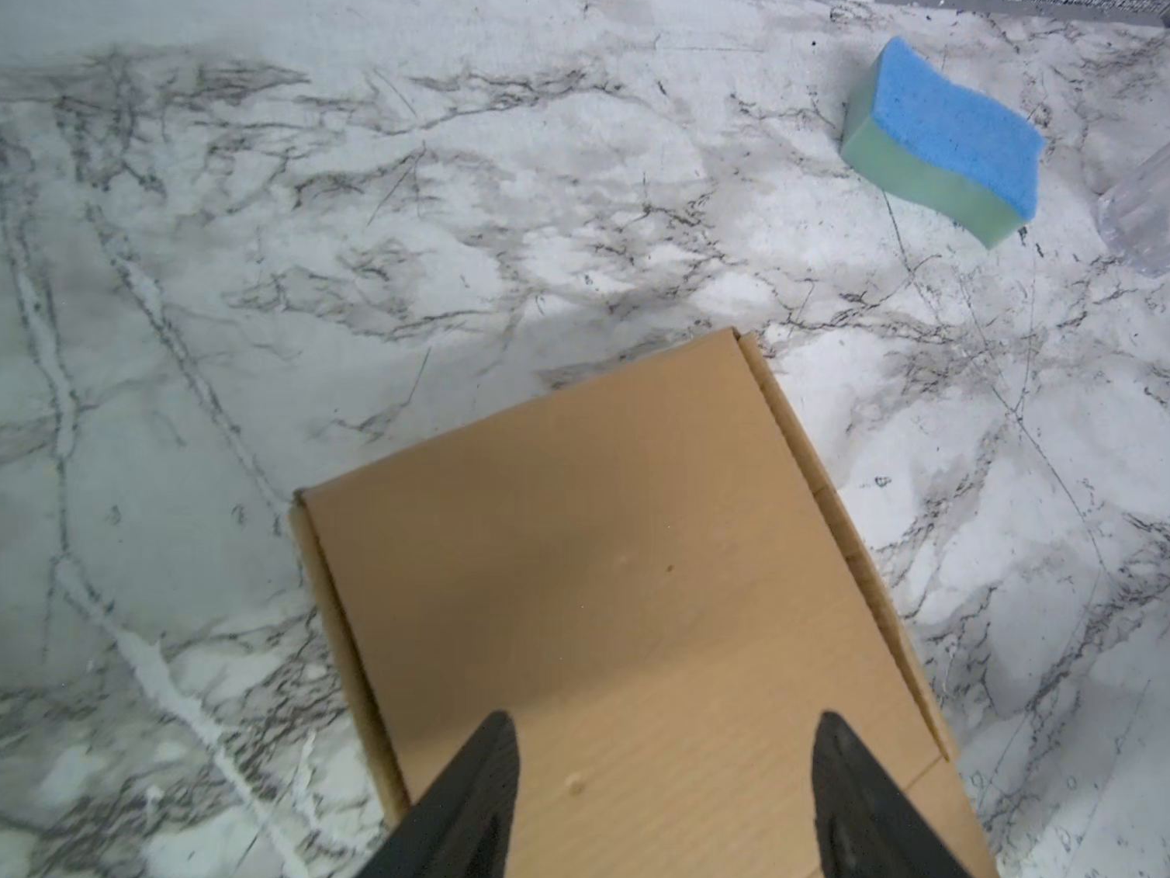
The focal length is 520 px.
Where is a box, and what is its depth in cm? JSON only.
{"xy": [620, 572], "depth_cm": 16.2}
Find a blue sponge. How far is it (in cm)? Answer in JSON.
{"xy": [942, 141], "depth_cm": 27.8}
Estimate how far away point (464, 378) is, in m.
0.210
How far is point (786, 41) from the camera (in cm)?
30.9
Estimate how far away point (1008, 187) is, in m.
0.285
